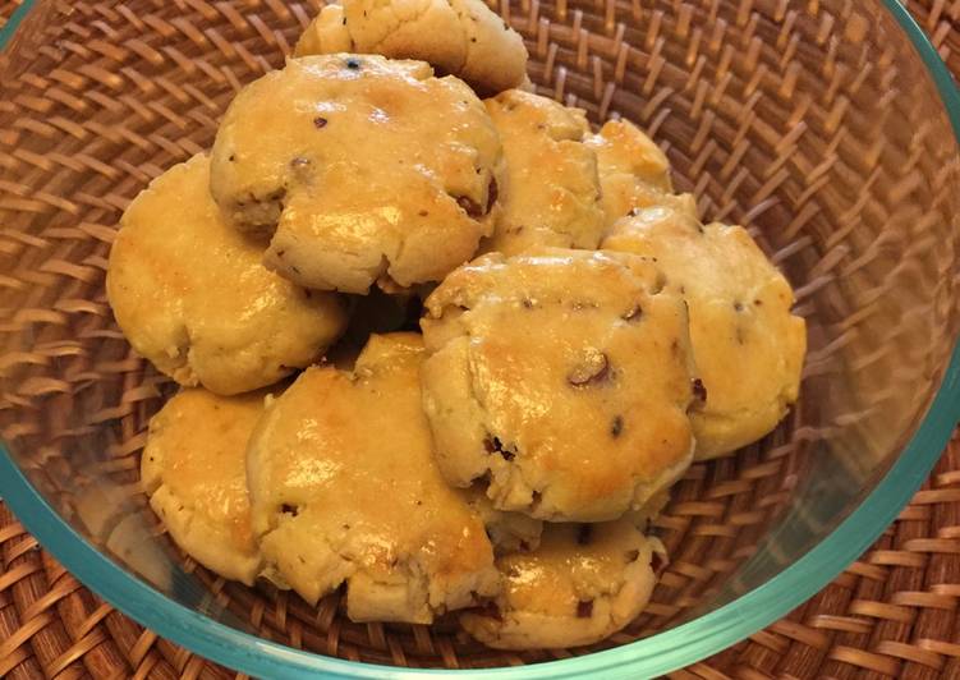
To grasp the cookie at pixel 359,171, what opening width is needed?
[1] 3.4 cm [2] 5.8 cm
2

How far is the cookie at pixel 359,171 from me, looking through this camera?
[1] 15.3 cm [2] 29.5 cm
2

